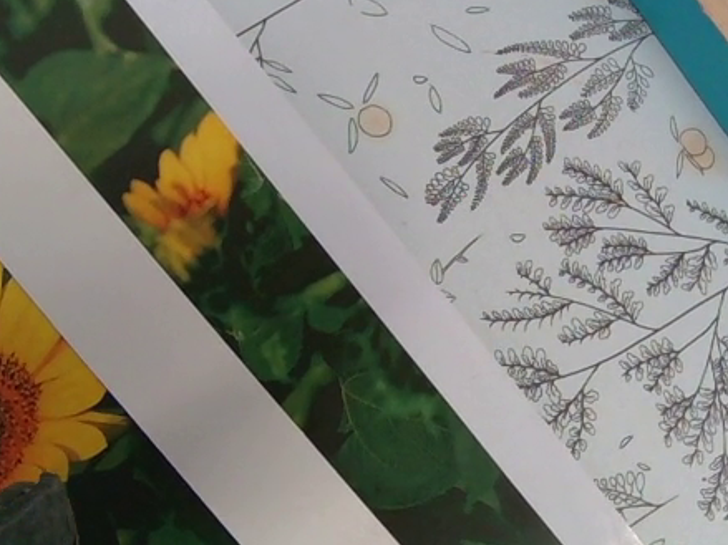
Looking at this photo, is the spot at (276, 37) farther from the camera than the spot at (165, 511)? -> Yes
What's the camera's distance to the spot at (95, 499)? -> 152 millimeters or so.
What distance is the spot at (105, 383) from the camera at? -> That's 156 millimeters.
Report the point-to-point distance between the spot at (451, 371) and the spot at (95, 499). -> It's about 83 millimeters.
Estimate the true distance between the spot at (105, 383) and the spot at (160, 151). -> Around 54 millimeters, point to point.
What's the distance between the spot at (165, 511) and the spot at (276, 37)? -> The distance is about 118 millimeters.
Could you estimate how far the spot at (160, 151) is from the camera? -> 169 millimeters, roughly.
Depth reading at the spot at (355, 10)? -> Approximately 194 millimeters.
